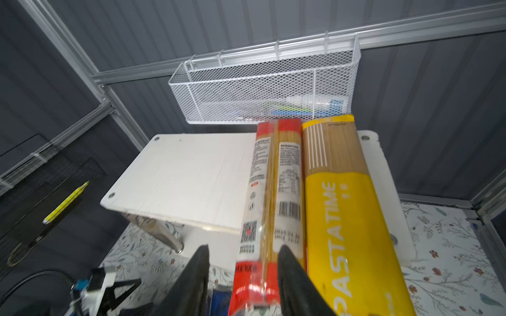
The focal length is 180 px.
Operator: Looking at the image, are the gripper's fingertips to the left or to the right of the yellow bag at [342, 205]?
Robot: Left
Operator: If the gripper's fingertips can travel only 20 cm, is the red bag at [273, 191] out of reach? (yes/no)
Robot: No
